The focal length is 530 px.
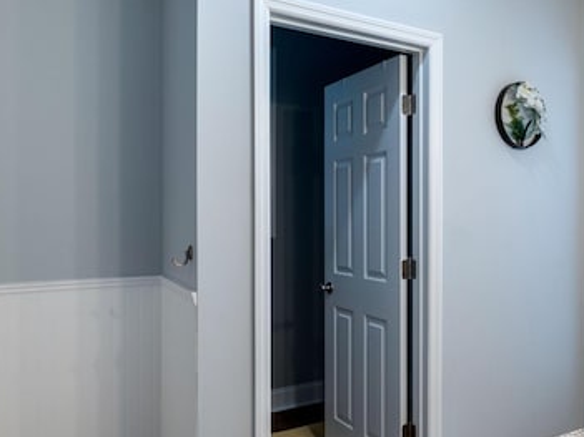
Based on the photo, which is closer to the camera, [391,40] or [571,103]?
[391,40]

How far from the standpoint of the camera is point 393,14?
213 cm

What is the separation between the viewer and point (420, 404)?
2278mm

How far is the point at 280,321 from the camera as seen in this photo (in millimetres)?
3698

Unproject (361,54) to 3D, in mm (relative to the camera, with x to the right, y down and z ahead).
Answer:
(455, -1051, 3358)

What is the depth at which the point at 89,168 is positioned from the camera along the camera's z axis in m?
2.28

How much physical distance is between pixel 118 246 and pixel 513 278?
1766 millimetres

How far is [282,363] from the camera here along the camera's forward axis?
371cm

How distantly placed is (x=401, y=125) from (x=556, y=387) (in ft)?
5.16

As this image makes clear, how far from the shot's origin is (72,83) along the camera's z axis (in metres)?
2.24

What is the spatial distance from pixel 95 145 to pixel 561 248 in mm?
2224

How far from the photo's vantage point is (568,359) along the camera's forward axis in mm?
2615

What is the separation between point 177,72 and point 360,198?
3.44 ft

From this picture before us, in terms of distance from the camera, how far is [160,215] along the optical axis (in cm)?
240

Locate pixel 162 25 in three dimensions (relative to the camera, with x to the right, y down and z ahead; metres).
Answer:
(-0.53, -0.82, 2.36)

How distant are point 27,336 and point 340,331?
1411 mm

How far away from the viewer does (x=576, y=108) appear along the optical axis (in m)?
2.62

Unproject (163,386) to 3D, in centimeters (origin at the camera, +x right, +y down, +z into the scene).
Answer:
(-51, 69, 234)

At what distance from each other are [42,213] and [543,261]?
2.23m
